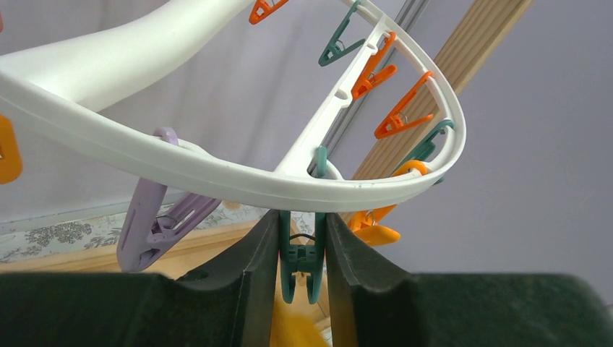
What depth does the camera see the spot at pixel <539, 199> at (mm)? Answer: 554 mm
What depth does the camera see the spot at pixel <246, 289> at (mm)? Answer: 65 mm
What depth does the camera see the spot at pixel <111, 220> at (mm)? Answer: 542 mm
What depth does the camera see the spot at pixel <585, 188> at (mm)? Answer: 508 mm
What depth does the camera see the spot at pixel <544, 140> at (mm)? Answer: 539 mm
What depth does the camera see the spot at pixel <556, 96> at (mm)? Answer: 520 mm
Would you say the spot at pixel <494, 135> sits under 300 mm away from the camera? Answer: No
